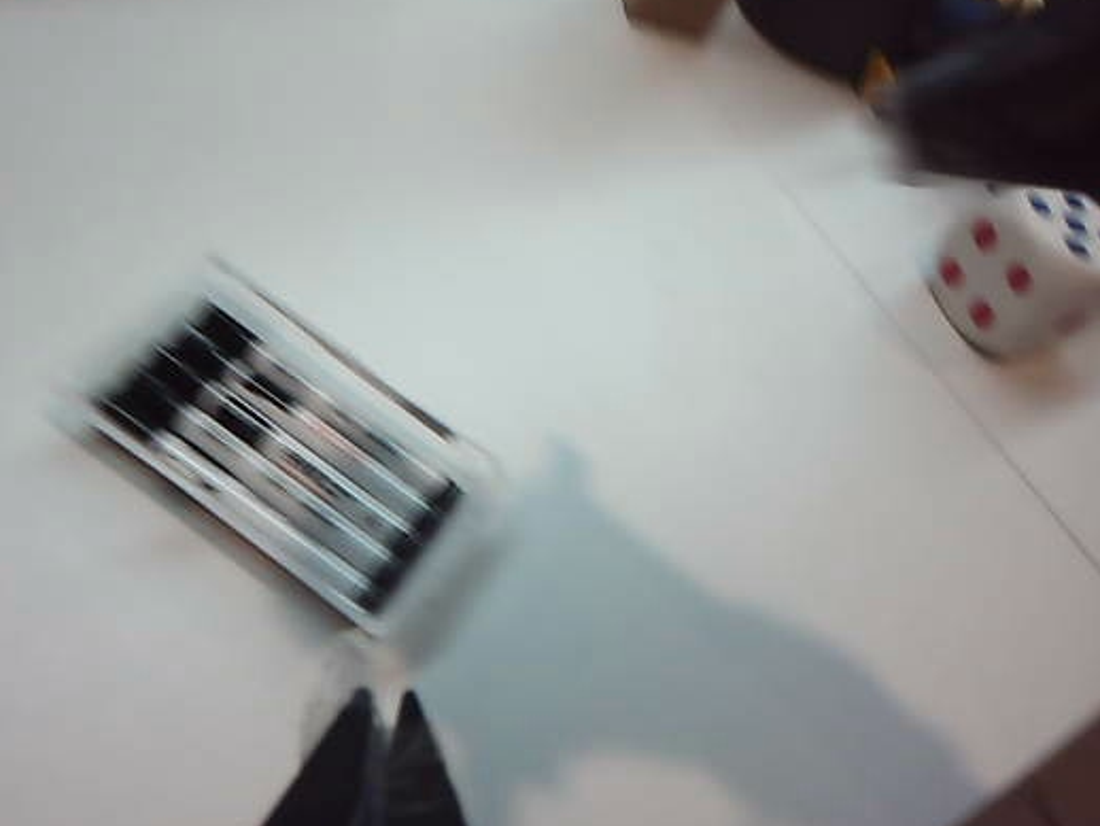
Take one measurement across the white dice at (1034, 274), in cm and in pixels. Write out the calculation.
True size ≈ 9.5 cm
Edges: (976, 196), (1070, 322)
Size in the image = √((1070 - 976)² + (322 - 196)²) = 157 px
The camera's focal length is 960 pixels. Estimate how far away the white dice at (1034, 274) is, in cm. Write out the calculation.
Depth = focal length · true size / size in the image = 960 · 9.5 / 157 = 58.1 cm
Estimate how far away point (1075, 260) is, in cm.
55.1
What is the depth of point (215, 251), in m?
0.48
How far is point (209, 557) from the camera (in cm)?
39.4
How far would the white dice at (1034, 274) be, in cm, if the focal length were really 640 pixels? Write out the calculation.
Depth = focal length · true size / size in the image = 640 · 9.5 / 157 = 38.7 cm
